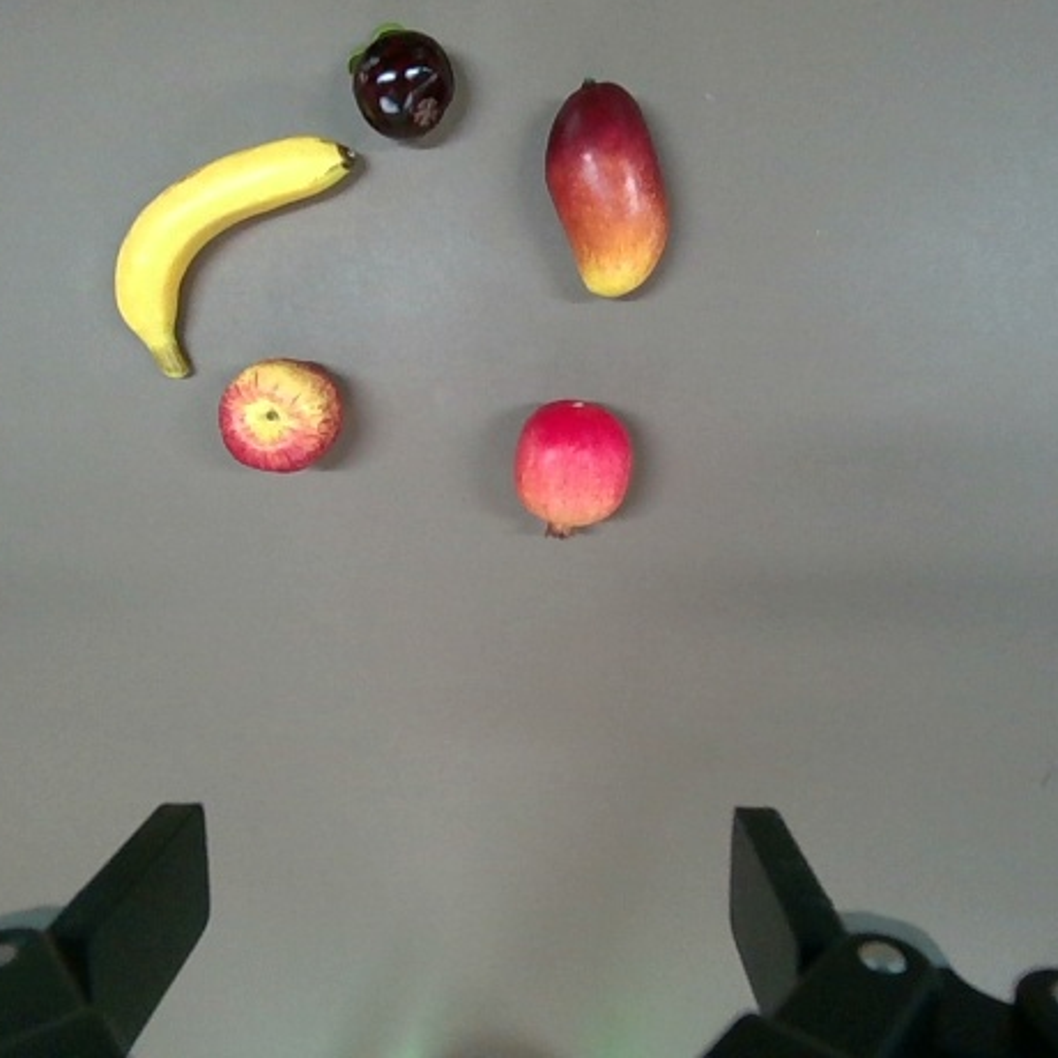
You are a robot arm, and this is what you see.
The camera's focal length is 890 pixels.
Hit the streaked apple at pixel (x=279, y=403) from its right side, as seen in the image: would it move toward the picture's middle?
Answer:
No
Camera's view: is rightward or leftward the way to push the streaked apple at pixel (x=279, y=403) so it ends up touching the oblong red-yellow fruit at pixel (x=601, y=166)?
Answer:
Rightward
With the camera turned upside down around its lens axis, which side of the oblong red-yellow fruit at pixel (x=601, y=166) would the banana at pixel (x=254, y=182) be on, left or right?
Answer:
Right
